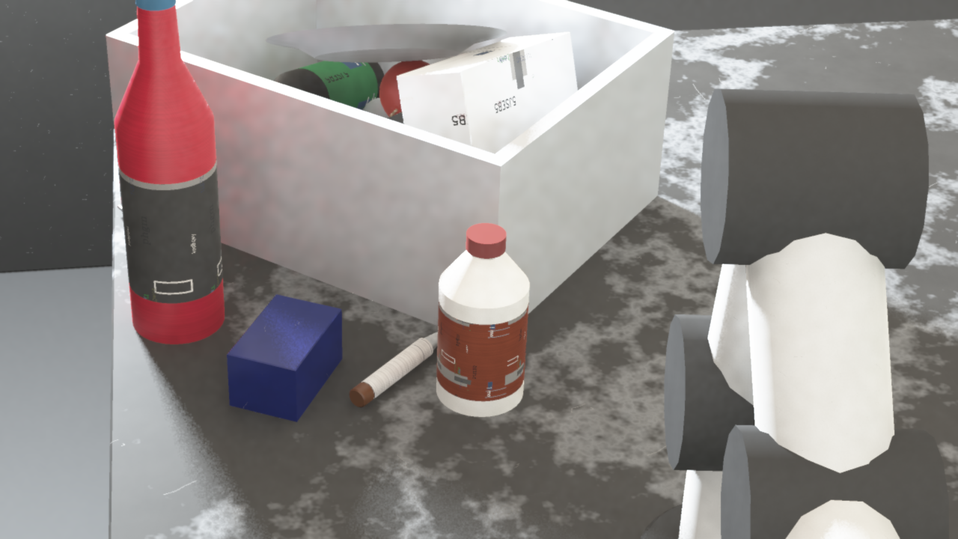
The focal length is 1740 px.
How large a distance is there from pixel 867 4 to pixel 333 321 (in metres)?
3.017

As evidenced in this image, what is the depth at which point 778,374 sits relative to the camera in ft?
3.083

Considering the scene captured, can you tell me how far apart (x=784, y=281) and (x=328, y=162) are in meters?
0.585

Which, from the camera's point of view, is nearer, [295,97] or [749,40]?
[295,97]

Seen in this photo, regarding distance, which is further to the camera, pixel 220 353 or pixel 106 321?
pixel 106 321

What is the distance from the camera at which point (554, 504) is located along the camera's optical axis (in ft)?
4.144

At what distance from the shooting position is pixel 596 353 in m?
1.425

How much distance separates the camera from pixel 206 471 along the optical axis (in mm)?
1281

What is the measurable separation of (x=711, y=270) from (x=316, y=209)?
0.354 meters

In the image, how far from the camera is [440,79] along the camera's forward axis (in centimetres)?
140.9

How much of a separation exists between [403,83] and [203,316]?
0.250 metres

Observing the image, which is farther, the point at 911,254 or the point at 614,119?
the point at 614,119

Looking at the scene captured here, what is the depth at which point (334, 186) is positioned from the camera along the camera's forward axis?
144.1 cm

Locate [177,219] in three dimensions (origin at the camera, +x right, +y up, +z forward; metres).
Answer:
(-0.234, 0.039, 1.354)

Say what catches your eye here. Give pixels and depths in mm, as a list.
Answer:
- marker (393, 370): 1370 mm

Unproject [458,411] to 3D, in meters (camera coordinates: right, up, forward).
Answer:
(-0.016, -0.110, 1.351)

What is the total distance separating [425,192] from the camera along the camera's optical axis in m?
1.390

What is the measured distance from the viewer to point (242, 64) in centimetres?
167.1
